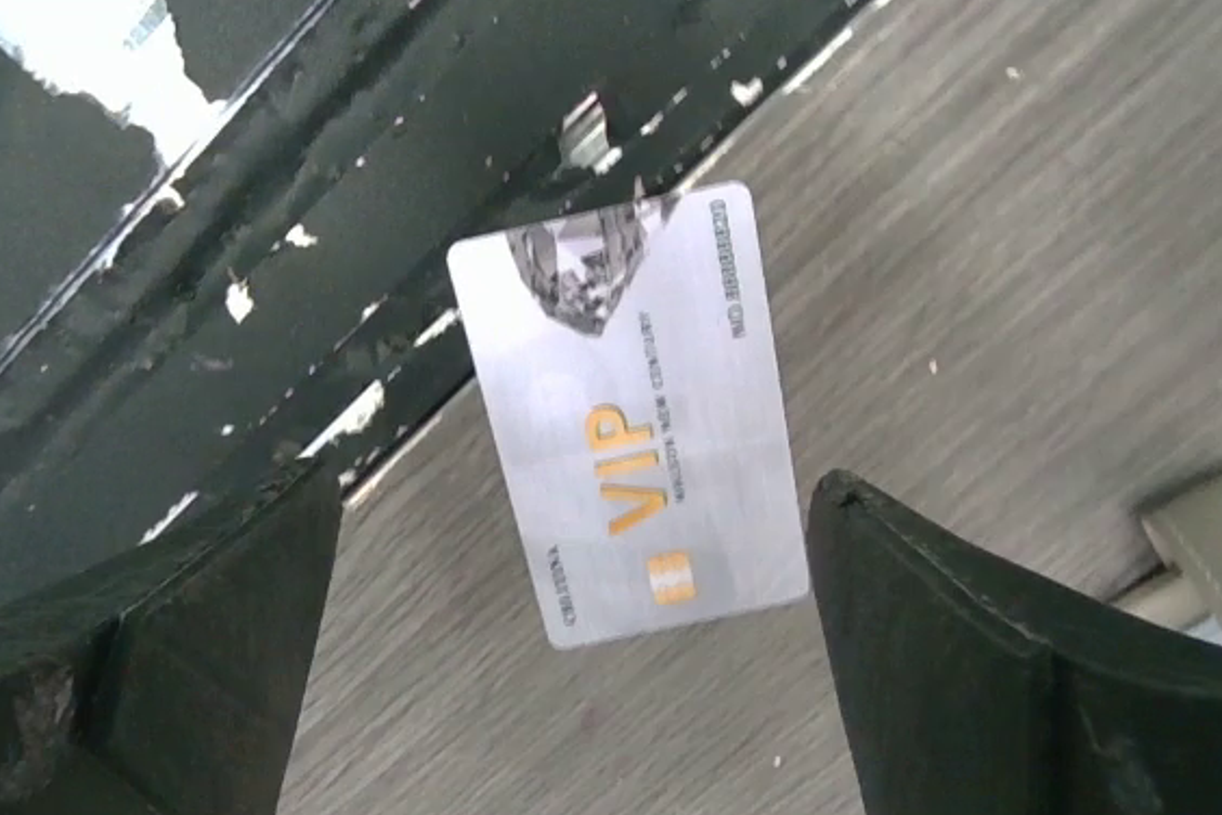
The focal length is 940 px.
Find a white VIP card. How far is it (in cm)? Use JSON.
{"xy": [614, 306], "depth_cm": 16.8}
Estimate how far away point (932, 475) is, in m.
0.182
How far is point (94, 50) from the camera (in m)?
0.147
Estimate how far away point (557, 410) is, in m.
0.174
